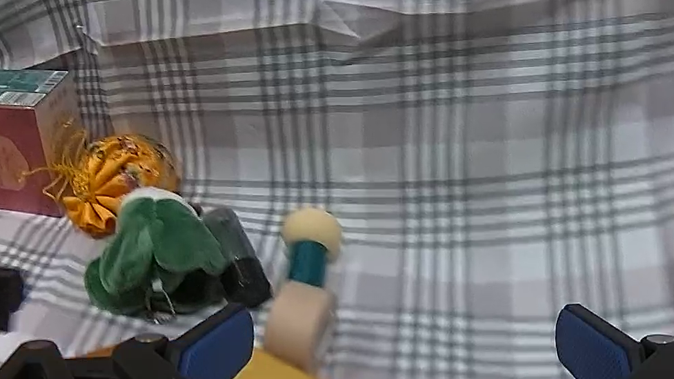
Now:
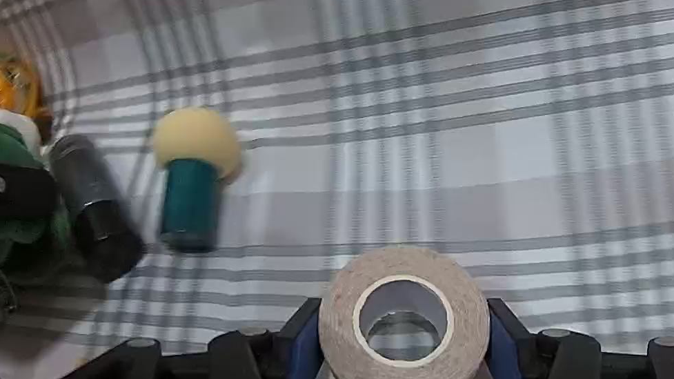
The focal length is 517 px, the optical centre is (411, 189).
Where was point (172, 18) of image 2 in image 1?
[299, 146]
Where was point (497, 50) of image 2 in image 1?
[514, 199]
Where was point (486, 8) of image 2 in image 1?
[510, 172]
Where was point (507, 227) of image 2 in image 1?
[512, 308]
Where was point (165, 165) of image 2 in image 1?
[292, 243]
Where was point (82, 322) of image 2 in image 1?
hidden
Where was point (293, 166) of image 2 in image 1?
[375, 259]
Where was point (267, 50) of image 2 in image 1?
[363, 181]
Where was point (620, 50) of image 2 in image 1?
[592, 202]
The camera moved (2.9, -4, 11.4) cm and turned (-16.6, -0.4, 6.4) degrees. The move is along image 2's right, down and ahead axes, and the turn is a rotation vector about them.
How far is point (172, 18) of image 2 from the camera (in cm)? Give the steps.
In image 1: (299, 146)
Lens distortion: too large to triangulate
Estimated depth ≈ 21.6 cm
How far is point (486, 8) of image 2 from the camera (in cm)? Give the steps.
In image 1: (510, 172)
Lens distortion: too large to triangulate
Estimated depth ≈ 19.7 cm
